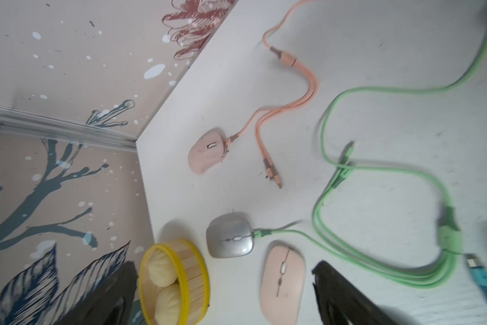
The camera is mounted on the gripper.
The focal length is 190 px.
Q: Please estimate how far the stiff plug near 261,232 lies ahead of the gripper tips along its pointing axis. Roughly is fine.
A: The stiff plug near 261,232 is 169 mm ahead.
Q: Please say if the stiff plug near 261,232 is on the left or right of the tool.
A: Right, no doubt.
